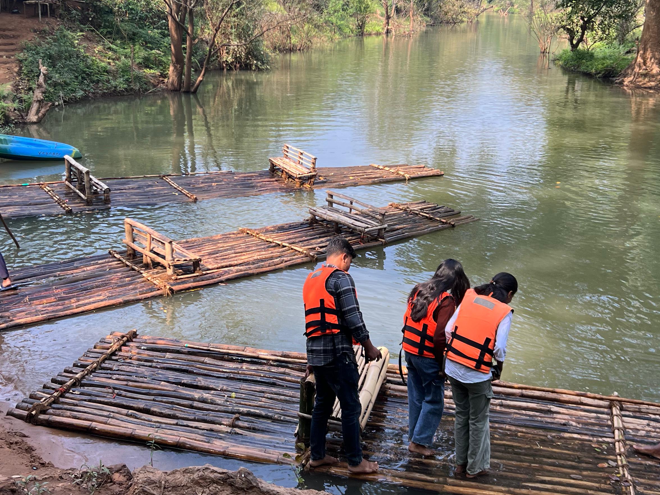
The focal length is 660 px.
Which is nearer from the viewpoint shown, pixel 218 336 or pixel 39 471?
pixel 39 471

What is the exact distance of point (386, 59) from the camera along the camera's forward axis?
3800 centimetres

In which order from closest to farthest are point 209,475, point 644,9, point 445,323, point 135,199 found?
point 209,475
point 445,323
point 135,199
point 644,9

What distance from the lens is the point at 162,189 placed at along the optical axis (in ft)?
42.1

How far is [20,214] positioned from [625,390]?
920 centimetres

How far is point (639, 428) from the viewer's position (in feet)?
18.7

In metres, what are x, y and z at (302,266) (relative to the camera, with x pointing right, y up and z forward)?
(-0.41, -0.26, 9.49)

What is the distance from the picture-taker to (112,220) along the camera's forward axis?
10987 mm

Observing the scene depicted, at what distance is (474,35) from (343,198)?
50.9 meters

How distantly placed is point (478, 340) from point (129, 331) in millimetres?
4026

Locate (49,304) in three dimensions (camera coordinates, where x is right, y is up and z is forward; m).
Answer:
(-3.32, -0.67, 7.66)

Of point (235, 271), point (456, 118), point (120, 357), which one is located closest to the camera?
point (120, 357)

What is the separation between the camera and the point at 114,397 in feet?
19.3

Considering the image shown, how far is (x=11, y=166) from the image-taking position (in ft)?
46.6

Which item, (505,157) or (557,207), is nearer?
(557,207)

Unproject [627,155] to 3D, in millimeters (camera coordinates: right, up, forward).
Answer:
(7360, 2319, 16523)

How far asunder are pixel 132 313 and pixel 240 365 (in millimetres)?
2031

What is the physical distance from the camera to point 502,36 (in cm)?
5538

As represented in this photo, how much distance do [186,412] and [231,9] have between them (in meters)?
26.6

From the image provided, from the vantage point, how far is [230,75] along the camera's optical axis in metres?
30.9

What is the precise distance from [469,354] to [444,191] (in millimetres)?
8894

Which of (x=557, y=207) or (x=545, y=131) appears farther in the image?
(x=545, y=131)

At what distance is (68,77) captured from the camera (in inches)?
905
